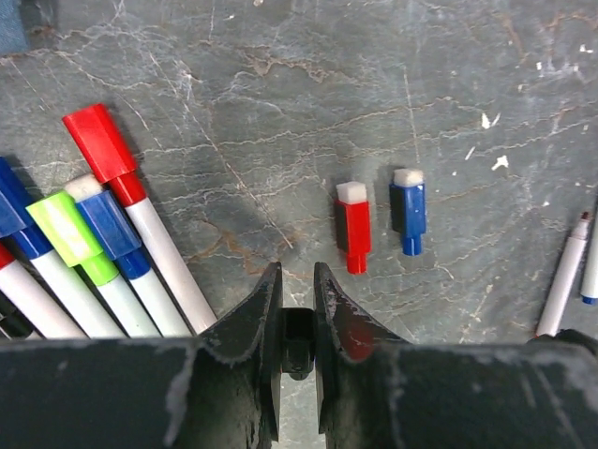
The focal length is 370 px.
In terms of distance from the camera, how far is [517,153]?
193 millimetres

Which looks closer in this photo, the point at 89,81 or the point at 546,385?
the point at 546,385

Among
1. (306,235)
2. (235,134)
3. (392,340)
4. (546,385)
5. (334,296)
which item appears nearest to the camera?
(546,385)

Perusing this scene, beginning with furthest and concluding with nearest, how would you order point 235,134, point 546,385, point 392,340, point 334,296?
1. point 235,134
2. point 334,296
3. point 392,340
4. point 546,385

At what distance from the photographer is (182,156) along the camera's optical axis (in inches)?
5.47

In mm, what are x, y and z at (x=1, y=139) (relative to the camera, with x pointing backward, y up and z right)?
(-120, 28, -97)

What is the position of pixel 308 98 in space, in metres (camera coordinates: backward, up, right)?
(-0.149, 0.051, 0.004)

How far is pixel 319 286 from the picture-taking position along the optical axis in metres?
0.116

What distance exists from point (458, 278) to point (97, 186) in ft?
0.589

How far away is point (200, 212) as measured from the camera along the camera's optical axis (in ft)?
0.480

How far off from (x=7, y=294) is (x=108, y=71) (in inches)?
3.25

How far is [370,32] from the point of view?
151 millimetres

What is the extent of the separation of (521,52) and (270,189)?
0.145 metres

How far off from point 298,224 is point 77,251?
0.084m

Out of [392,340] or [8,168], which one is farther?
[8,168]

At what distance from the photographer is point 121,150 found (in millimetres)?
122

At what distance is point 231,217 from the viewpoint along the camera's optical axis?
151 millimetres

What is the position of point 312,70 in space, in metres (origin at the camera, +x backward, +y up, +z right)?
(-0.147, 0.062, 0.006)

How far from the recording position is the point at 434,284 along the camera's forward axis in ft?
0.641

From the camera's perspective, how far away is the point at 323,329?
84 mm

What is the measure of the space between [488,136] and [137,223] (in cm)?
17.0

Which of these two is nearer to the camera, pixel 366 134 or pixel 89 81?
pixel 89 81

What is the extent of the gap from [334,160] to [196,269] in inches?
2.93
